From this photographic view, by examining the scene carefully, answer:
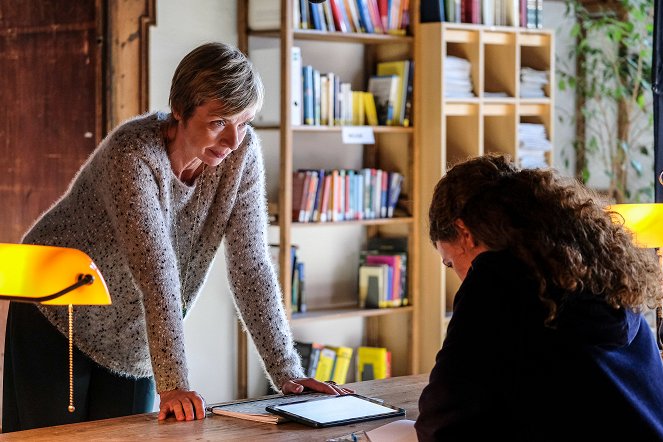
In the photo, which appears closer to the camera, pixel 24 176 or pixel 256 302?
pixel 256 302

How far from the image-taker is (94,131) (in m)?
4.06

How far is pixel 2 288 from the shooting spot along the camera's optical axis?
5.72ft

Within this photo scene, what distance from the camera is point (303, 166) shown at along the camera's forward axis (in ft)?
15.4

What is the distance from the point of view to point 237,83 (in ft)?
7.09

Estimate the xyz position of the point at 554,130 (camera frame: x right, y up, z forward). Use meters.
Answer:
(1.34, 0.55, 6.08)

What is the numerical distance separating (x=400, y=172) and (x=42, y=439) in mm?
3038

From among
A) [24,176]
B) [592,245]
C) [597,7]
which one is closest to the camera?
[592,245]

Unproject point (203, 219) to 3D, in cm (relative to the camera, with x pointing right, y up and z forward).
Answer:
(-31, 0, 242)

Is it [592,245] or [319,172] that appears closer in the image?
[592,245]

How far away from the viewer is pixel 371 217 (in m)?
4.68

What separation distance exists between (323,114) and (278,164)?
298 millimetres

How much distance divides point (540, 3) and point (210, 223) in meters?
3.10

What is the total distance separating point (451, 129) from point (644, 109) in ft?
4.96

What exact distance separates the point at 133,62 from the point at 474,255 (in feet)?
8.56

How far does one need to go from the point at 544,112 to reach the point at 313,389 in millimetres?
3027

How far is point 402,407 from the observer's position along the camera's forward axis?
2311 millimetres

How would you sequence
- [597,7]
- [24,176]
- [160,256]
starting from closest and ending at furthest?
[160,256] → [24,176] → [597,7]

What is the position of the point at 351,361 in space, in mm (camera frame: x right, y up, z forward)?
(97, -681, 4887)

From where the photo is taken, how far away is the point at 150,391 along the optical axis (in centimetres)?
246

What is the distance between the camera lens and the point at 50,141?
13.3 ft

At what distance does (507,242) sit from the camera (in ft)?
5.61
